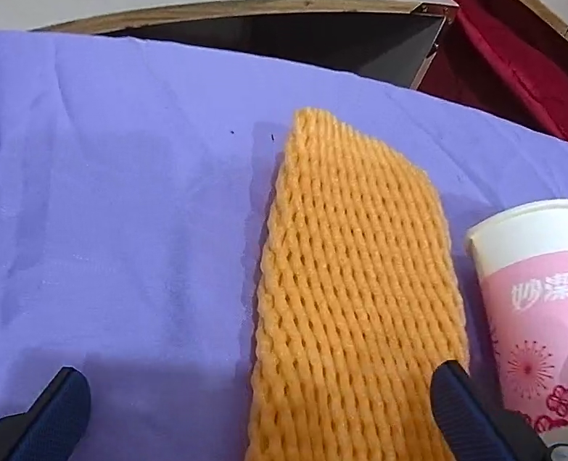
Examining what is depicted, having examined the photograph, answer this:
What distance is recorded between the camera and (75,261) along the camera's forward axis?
131mm

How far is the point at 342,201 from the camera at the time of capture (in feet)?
0.47

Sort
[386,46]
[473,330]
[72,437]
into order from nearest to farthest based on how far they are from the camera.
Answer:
[72,437] → [473,330] → [386,46]

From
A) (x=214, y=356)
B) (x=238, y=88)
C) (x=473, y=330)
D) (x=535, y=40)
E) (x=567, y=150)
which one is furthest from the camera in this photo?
(x=535, y=40)

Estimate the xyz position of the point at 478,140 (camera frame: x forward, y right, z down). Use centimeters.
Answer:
(22.1, 10.5, -4.8)

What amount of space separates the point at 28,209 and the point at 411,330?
0.436 feet

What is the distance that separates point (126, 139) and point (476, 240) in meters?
0.14

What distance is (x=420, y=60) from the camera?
49.0 centimetres

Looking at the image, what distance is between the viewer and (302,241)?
13.6 cm

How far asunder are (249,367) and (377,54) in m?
0.49

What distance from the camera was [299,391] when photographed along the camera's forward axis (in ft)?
0.38

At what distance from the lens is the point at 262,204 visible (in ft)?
0.53

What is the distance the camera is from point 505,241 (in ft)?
0.45

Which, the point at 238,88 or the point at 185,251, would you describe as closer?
the point at 185,251

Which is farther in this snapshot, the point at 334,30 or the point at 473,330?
the point at 334,30

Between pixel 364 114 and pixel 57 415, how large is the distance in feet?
0.59

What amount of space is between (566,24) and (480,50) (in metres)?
0.12

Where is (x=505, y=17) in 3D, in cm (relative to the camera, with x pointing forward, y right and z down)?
(43.5, 26.4, -25.0)

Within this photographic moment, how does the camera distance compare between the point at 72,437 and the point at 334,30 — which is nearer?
the point at 72,437

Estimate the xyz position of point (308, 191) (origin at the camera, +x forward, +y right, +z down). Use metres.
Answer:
(0.142, 0.008, -0.012)

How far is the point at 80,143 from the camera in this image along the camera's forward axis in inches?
6.14

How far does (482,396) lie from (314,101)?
151 millimetres

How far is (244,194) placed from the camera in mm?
162
